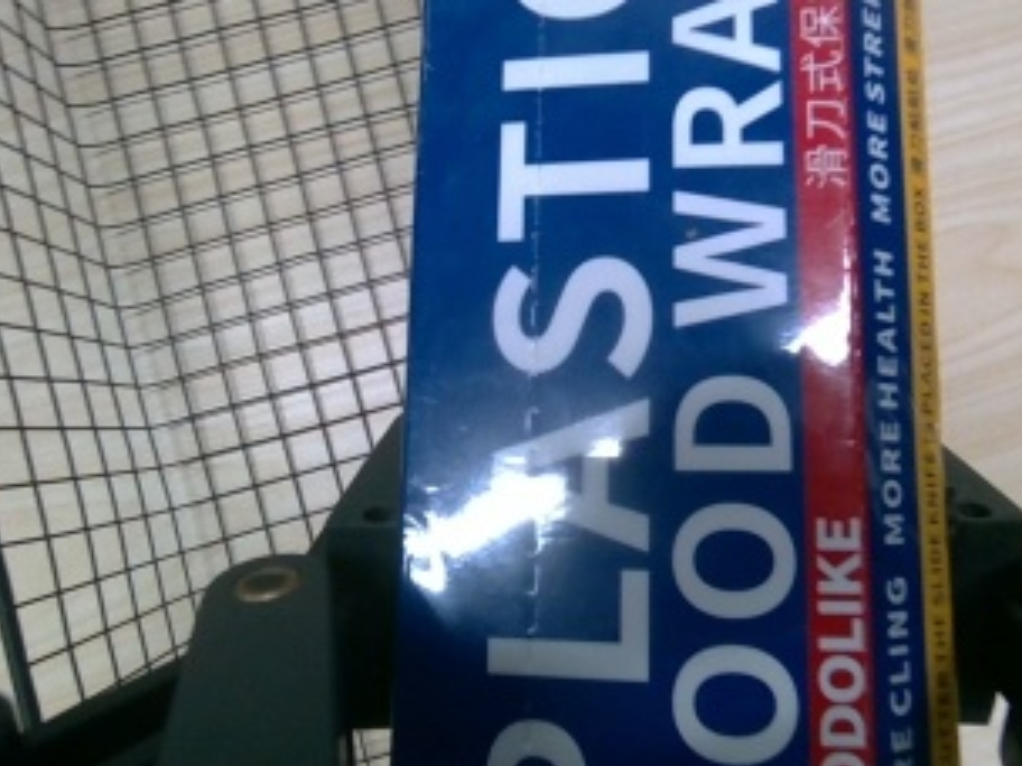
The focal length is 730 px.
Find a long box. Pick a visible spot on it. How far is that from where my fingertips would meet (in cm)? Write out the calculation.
Where the fingertips would meet: at (637, 451), depth ≈ 11.4 cm
Long box: at (677, 643), depth ≈ 6.6 cm
Ahead = object depth - fingertip depth = 6.6 - 11.4 = -4.8 cm
Right of the fingertips ≈ 0.0 cm
Down from the fingertips ≈ 1.4 cm
Total distance = sqrt(ahead^2 + right^2 + down^2) = sqrt((-4.8)^2 + 0.0^2 + 1.4^2) = 5.0 cm
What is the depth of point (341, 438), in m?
0.229
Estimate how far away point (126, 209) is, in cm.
22.9
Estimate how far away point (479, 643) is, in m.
0.068
